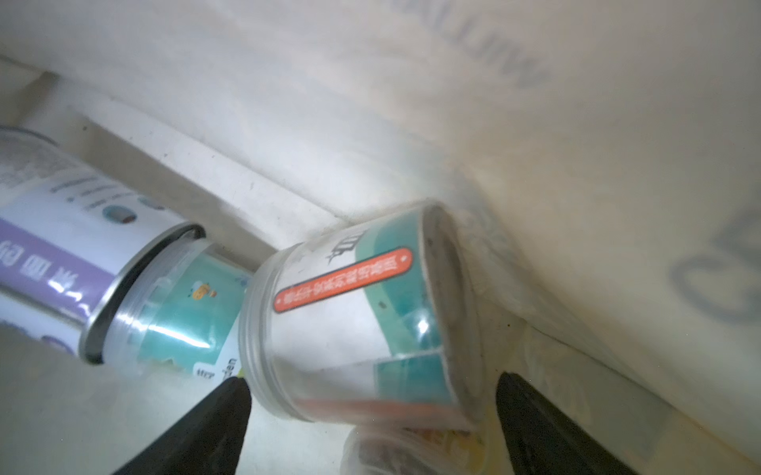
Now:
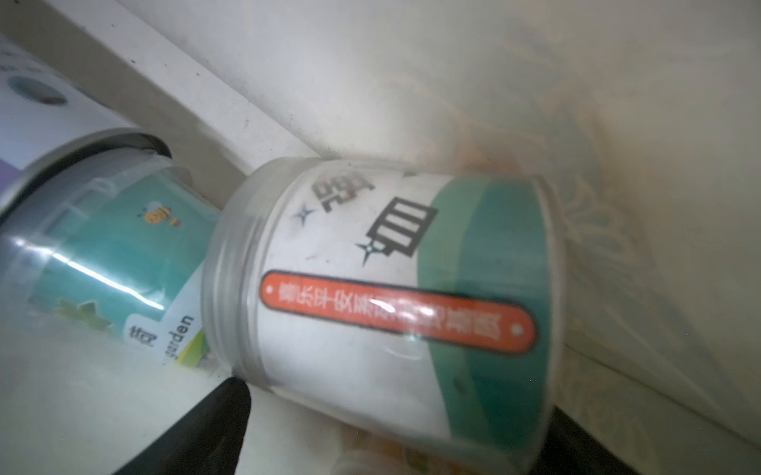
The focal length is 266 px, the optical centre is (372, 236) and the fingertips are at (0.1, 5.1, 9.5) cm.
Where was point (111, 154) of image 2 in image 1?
[171, 246]
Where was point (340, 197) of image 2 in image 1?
[320, 244]
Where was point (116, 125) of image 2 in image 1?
[171, 224]
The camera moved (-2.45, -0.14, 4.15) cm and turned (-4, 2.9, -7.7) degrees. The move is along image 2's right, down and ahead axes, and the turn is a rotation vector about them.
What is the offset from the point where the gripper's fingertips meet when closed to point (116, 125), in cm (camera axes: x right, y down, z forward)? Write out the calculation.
Match in image 1: (171, 224)
Lens distortion: small, but non-square pixels can throw off triangulation
Depth ≈ 8.4 cm
Right of the camera ≈ -8.1 cm
Down from the camera ≈ -3.3 cm
From the fingertips = (right, down, depth) - fingertips = (-8.1, -3.3, 8.4) - (0.1, 5.1, 9.5) = (-8.2, -8.4, -1.1) cm
Between the fingers? no
